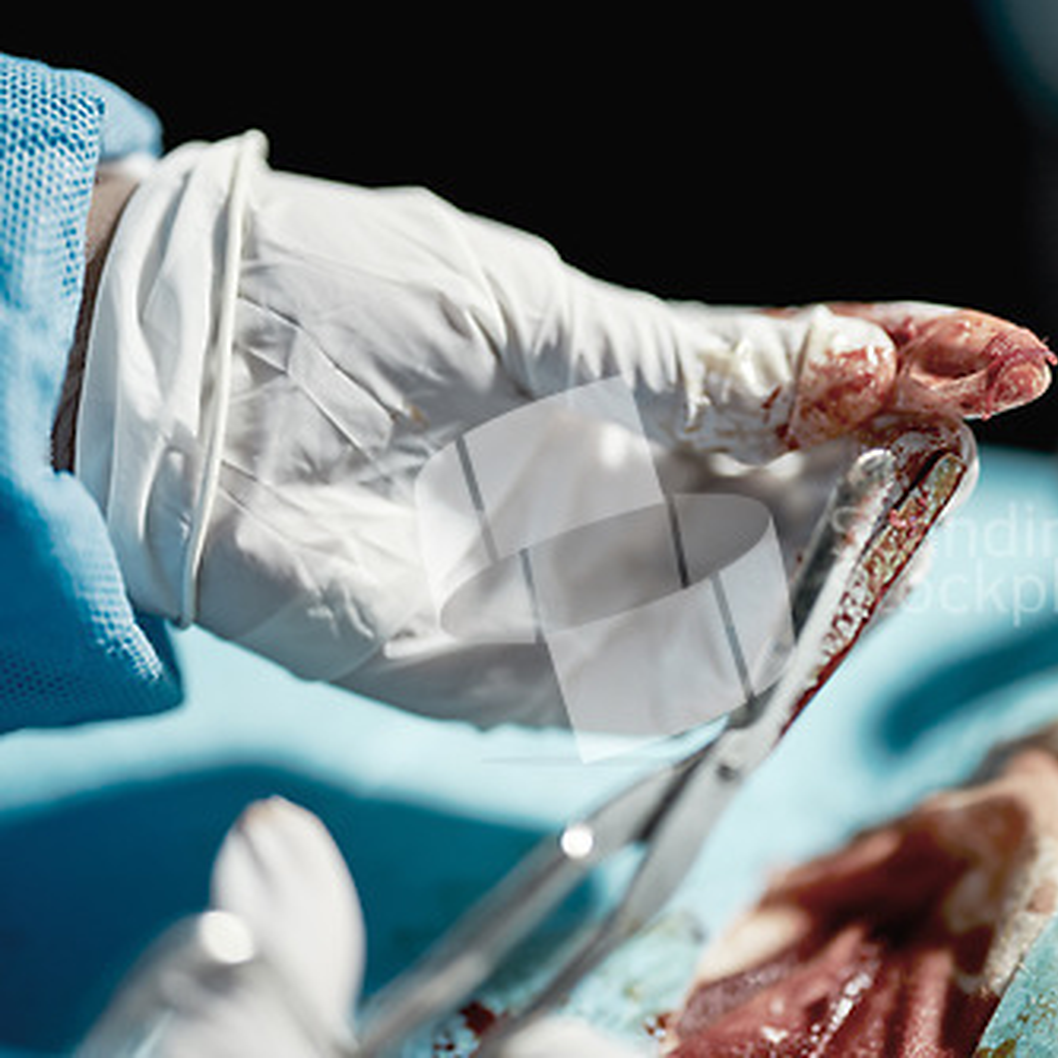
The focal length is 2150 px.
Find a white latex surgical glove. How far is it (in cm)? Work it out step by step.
Position in the image: (467, 441)
Endpoints: (87, 403), (1037, 394)
Span in the image = √((1037 - 87)² + (403 - 394)²) = 950 px
Physical span ≈ 20.0 cm
Distance from the camera = focal length × physical span / span in the image = 2150 × 20.0 / 950 = 45.3 cm
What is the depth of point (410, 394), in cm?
45.2
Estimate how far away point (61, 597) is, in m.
0.41
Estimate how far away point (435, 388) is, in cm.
45.4
